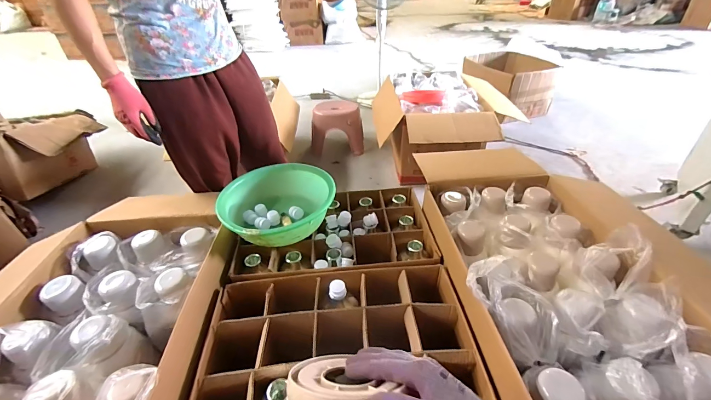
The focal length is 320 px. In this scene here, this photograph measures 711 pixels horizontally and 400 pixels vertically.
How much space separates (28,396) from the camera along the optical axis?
0.597 meters

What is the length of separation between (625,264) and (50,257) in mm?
1505

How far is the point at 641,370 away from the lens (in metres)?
0.569

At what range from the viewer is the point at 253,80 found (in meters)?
1.099

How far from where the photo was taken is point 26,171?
1613 millimetres

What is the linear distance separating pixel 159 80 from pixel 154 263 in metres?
0.512

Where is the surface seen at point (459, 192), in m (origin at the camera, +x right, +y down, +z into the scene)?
(0.348, -0.027, 1.074)

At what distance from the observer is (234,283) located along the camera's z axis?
33.70 inches

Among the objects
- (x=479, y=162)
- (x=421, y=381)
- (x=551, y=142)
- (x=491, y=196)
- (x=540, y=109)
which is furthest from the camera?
(x=540, y=109)

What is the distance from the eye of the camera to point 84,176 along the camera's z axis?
2.171 m

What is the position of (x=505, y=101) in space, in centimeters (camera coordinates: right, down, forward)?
(86.3, -56.4, 184.7)

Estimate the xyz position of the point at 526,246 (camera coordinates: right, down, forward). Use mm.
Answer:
(479, 130, 903)

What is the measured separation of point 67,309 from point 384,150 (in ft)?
5.459

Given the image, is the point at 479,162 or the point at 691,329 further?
the point at 479,162

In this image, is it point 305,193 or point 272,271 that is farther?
point 305,193

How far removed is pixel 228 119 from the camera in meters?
1.068

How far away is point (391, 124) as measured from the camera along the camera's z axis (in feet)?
5.479

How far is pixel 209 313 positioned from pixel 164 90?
62.3 cm

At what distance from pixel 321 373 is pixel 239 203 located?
80.0cm

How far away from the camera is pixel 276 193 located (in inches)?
44.40

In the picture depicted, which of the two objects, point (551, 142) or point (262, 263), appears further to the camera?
point (551, 142)

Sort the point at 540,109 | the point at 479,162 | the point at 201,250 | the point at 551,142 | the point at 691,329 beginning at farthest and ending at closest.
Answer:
the point at 540,109, the point at 551,142, the point at 479,162, the point at 201,250, the point at 691,329

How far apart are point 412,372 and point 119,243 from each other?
97.4cm
